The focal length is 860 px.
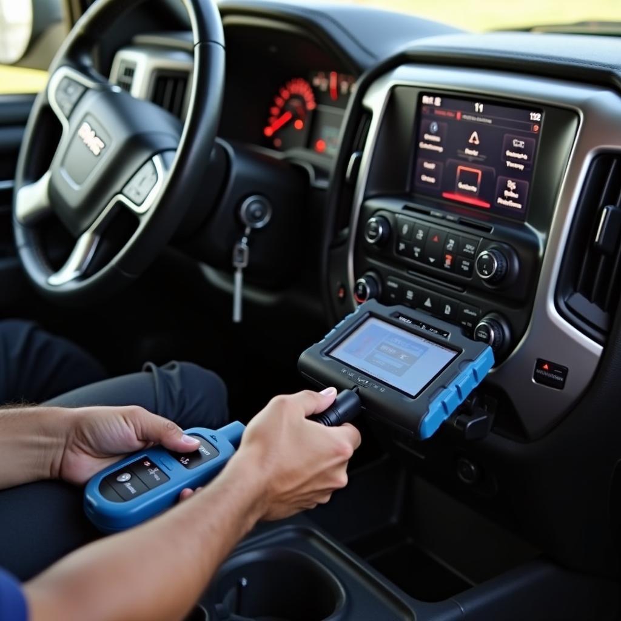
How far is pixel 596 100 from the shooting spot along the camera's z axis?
1.05m

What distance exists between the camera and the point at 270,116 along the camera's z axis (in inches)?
76.2

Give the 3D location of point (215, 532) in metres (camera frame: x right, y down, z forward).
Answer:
(-0.08, 0.20, 0.77)

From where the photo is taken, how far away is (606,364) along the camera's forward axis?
1043 mm

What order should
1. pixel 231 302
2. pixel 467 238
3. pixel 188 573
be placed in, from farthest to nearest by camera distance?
pixel 231 302 > pixel 467 238 > pixel 188 573

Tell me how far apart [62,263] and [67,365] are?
0.40m

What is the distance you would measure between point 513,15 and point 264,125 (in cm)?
59

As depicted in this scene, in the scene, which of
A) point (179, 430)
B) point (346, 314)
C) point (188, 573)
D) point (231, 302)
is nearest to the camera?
point (188, 573)

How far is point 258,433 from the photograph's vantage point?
34.8 inches

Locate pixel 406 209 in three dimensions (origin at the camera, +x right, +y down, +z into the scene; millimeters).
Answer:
(147, -154, 1311)

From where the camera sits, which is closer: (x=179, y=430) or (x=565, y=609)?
(x=179, y=430)

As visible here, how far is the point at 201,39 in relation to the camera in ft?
4.31

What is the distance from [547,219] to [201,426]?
0.60m

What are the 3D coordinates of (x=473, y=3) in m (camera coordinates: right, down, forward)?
(0.33, -0.63, 1.75)

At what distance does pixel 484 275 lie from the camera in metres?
1.15

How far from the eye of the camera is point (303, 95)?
72.7 inches

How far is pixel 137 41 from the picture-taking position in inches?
80.3

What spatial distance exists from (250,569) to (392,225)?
1.83 ft

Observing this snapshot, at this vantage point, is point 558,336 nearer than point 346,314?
Yes

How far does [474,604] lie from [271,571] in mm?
302

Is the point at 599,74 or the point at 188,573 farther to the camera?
the point at 599,74

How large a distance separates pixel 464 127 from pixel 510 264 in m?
0.24

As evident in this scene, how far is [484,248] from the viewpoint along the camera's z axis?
1172 millimetres
